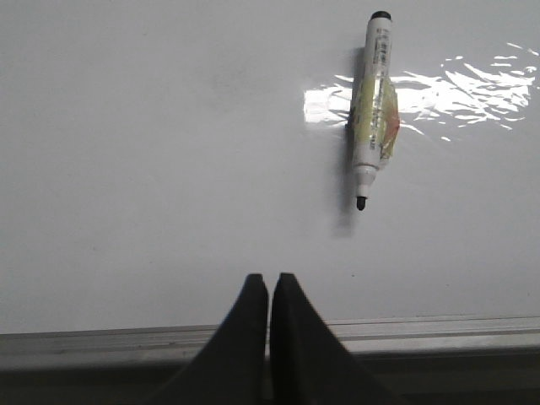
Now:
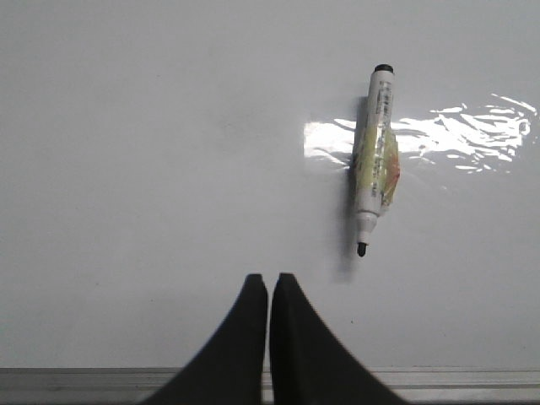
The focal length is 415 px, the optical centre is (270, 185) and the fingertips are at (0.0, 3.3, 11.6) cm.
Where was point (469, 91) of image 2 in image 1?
[471, 38]
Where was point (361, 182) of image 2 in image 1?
[359, 135]
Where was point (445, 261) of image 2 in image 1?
[447, 213]
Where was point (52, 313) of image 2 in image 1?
[51, 279]
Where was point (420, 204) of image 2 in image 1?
[421, 156]
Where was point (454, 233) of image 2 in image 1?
[456, 184]
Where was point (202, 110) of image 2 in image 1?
[193, 69]
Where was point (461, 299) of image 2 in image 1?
[463, 250]
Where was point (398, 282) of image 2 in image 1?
[399, 234]
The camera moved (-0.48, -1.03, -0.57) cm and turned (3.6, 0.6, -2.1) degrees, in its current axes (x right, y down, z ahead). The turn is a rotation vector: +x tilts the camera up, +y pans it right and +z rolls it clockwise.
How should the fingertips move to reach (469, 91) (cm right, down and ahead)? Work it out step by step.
In image 1: (471, 38)
Lens distortion: small
With the camera's turn undone = (471, 38) rotated by (-3.6, -0.6, 2.1) degrees = (466, 75)
Parallax in y = 75 - 91 = -16 px
Pixels from centre = 75 - 185 = -110 px
Depth = (focal length * move down - pixels from centre * move ahead) / parallax = (415 * (-1.03) - (-110) * (-0.57)) / (-16) = (-427.45 - 62.7) / (-16) = -490.15 / (-16) = 30.6 cm
Right of the camera ≈ 14.5 cm
Down from the camera ≈ -6.9 cm
Offset = (right, down, depth) - fingertips = (14.5, -6.9, 30.6) - (0.0, 3.3, 11.6) = (14.5, -10.2, 19.0) cm
Between the fingers? no
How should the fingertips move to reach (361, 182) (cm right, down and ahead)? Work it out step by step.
In image 1: (359, 135)
Lens distortion: small
With the camera's turn undone = (359, 135) rotated by (-3.6, -0.6, 2.1) degrees = (355, 165)
Parallax in y = 165 - 182 = -17 px
Pixels from centre = 165 - 185 = -20 px
Depth = (focal length * move down - pixels from centre * move ahead) / parallax = (415 * (-1.03) - (-20) * (-0.57)) / (-17) = (-427.45 - 11.4) / (-17) = -438.85 / (-17) = 25.8 cm
Right of the camera = (x - centre x) * depth / focal length = (361 - 270) * 25.8 / 415 = 5.7 cm
Down from the camera = (y - centre y) * depth / focal length = (182 - 185) * 25.8 / 415 = -0.2 cm
Offset = (right, down, depth) - fingertips = (5.7, -0.2, 25.8) - (0.0, 3.3, 11.6) = (5.7, -3.5, 14.2) cm
Between the fingers? no
